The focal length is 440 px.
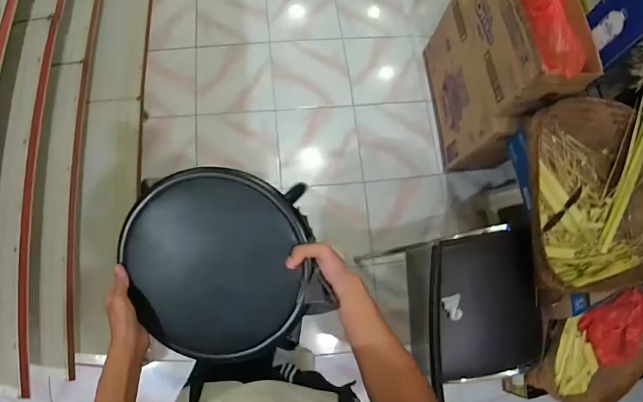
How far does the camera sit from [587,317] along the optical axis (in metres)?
1.19

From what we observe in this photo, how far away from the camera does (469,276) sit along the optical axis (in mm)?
1096

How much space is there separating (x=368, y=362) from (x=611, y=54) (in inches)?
38.67

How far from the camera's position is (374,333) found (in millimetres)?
563

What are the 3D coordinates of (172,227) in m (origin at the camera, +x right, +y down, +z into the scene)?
(-0.208, 0.041, 0.595)

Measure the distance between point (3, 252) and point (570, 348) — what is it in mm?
1552

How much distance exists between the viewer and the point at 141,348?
56.1cm

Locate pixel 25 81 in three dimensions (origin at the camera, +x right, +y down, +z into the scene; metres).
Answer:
(-0.669, -0.251, 0.803)

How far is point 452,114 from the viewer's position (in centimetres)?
145.9

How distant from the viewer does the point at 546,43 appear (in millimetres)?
896

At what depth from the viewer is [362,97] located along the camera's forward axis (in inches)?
61.61

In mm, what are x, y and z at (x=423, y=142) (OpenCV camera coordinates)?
(374, -203, 1557)

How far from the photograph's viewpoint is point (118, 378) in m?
0.50

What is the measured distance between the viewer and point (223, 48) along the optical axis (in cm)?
157.6
